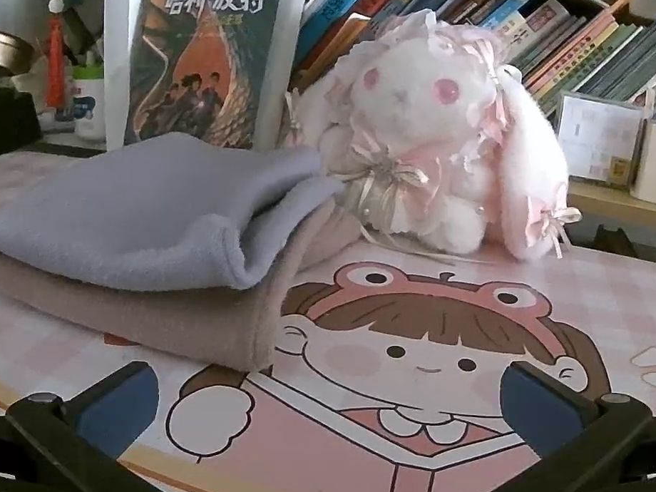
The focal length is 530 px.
Prompt: Suppose a gust pushed the book near (x=210, y=65) rightward in the camera's view. Would that bring it nearer to the pink-and-white plush rabbit near (x=433, y=132) side to side?
Response: Yes

Prompt: Where would the lavender garment near (x=171, y=212) land, top or bottom, once the image is given a quarter-turn counterclockwise?
Response: Bottom

Prompt: If this photo were rotated 90 degrees counterclockwise, would the book near (x=210, y=65) end up above or below the pink-and-white plush rabbit near (x=433, y=132)?
Response: Below

